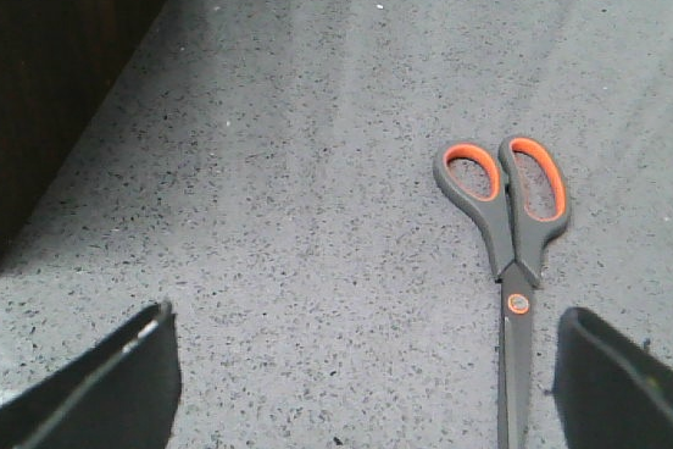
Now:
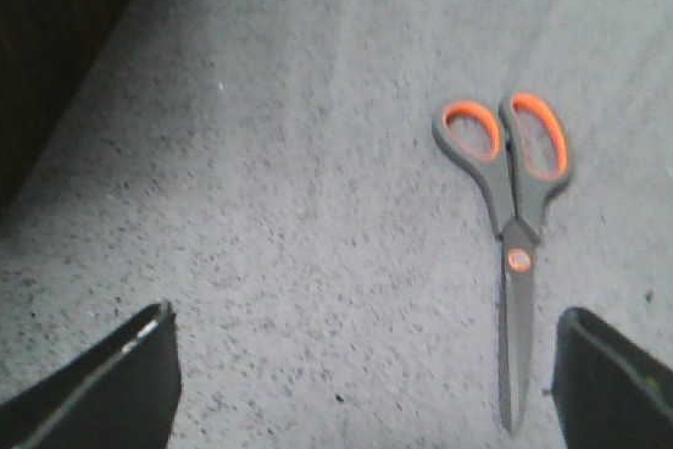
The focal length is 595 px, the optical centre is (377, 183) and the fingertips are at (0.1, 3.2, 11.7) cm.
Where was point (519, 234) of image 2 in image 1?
[518, 277]
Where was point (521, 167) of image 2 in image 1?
[520, 210]
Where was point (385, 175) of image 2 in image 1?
[387, 214]
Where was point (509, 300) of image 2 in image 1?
[508, 345]
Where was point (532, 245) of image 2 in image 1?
[531, 290]
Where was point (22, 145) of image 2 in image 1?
[34, 177]
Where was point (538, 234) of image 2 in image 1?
[537, 278]
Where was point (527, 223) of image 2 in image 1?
[526, 267]
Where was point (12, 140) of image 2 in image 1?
[25, 172]
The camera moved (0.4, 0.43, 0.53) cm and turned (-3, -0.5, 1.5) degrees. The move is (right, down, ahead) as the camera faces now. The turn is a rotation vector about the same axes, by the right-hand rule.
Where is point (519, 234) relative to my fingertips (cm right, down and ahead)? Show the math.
Same point in image 1: (518, 277)
Lens distortion: small
Corrected for the turn = (518, 277) rotated by (3, 0.5, -1.5) degrees = (525, 242)
Shift in y = 242 − 234 = 8 px, too small to triangulate
Depth by eye ≈ 30.0 cm
Right of the camera = (x − centre x) × depth ÷ focal length = (519 − 377) × 30.0 ÷ 595 = 7.2 cm
Down from the camera = (y − centre y) × depth ÷ focal length = (234 − 183) × 30.0 ÷ 595 = 2.6 cm
Offset = (right, down, depth) − fingertips = (7.2, 2.6, 30.0) − (0.1, 3.2, 11.7) = (7.1, -0.6, 18.3) cm
Between the fingers? no
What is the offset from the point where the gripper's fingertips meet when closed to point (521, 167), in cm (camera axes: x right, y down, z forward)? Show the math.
Same point in image 1: (520, 210)
Lens distortion: small
Corrected for the turn = (520, 210) rotated by (3, 0.5, -1.5) degrees = (526, 175)
Shift in y = 175 − 167 = 8 px, too small to triangulate
Depth by eye ≈ 32.4 cm
Right of the camera = (x − centre x) × depth ÷ focal length = (521 − 377) × 32.4 ÷ 595 = 7.8 cm
Down from the camera = (y − centre y) × depth ÷ focal length = (167 − 183) × 32.4 ÷ 595 = -0.9 cm
Offset = (right, down, depth) − fingertips = (7.8, -0.9, 32.4) − (0.1, 3.2, 11.7) = (7.7, -4.1, 20.7) cm
Between the fingers? no
